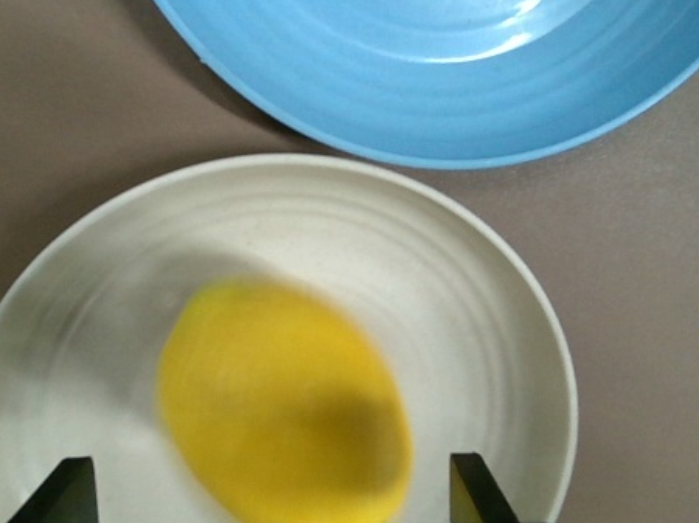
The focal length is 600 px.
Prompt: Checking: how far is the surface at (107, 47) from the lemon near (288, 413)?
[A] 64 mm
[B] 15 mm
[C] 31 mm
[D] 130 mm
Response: D

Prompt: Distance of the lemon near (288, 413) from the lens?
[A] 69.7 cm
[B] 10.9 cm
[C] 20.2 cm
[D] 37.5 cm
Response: C

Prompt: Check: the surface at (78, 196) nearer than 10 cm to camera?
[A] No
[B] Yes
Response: A

